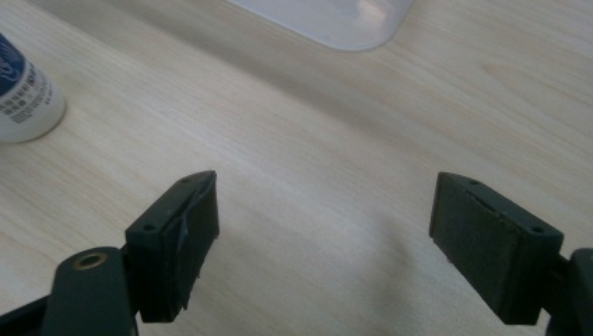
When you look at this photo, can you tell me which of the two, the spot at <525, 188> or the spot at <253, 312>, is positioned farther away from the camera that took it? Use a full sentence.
Of the spot at <525, 188> and the spot at <253, 312>, the one with the larger depth is the spot at <525, 188>.
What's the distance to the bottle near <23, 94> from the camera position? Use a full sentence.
From the lens, the bottle near <23, 94> is about 11.0cm away.
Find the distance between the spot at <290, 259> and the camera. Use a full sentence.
The distance between the lens and the spot at <290, 259> is 11.2cm.
